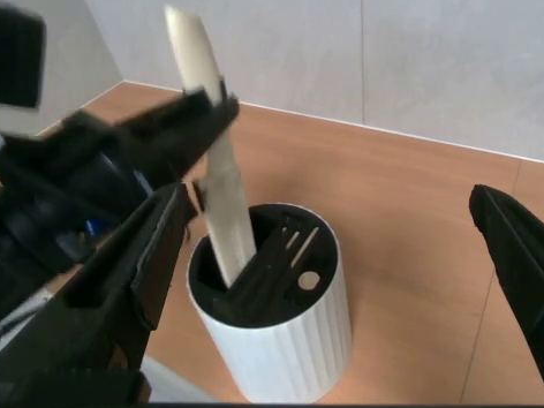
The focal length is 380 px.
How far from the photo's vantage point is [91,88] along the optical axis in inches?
44.03

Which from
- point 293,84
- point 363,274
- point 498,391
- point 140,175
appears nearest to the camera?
point 140,175

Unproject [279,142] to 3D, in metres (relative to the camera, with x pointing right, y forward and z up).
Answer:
(0.019, 0.853, 0.140)

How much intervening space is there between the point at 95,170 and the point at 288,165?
1.895ft

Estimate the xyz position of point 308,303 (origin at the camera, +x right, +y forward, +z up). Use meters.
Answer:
(0.032, 0.323, -0.086)

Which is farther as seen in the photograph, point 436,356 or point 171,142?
point 436,356

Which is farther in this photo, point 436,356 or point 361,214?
point 361,214

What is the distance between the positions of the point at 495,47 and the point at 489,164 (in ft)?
0.69

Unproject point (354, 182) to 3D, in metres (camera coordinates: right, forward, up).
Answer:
(0.160, 0.716, 0.042)

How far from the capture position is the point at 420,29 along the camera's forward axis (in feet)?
2.09

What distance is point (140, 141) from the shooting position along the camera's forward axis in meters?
0.24

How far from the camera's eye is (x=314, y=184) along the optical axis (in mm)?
731

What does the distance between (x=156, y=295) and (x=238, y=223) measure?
0.24 meters

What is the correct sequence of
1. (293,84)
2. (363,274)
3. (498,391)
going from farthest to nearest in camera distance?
(293,84), (363,274), (498,391)

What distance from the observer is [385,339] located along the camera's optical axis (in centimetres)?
48.4

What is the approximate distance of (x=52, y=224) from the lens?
0.23 metres

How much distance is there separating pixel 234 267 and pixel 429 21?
55.0 centimetres

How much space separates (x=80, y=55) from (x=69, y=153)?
3.295 feet

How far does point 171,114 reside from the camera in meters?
0.27

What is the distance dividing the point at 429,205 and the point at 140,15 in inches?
32.84

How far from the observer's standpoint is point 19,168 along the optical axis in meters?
0.22

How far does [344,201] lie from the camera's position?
684 mm
